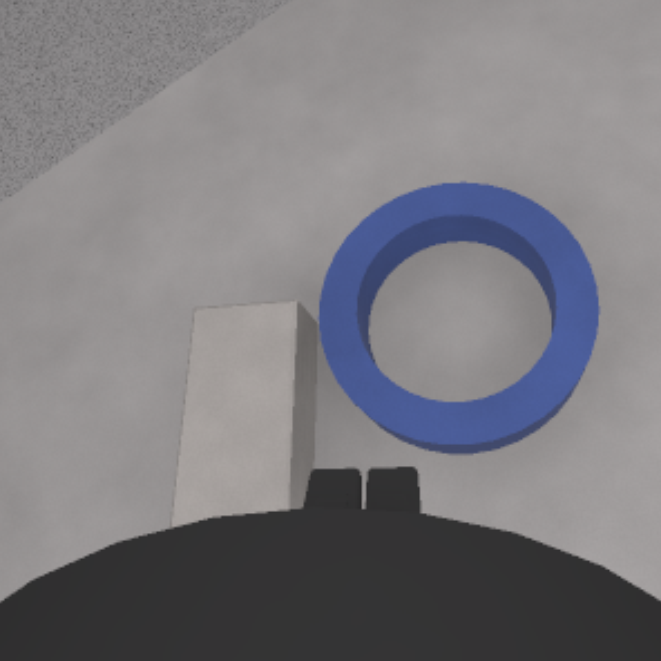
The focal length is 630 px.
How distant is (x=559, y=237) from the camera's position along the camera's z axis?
0.231 m

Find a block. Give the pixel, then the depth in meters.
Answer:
(246,412), 0.234 meters

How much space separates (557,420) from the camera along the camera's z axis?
0.234 meters

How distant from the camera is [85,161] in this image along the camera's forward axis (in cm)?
33.6

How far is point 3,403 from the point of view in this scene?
300mm
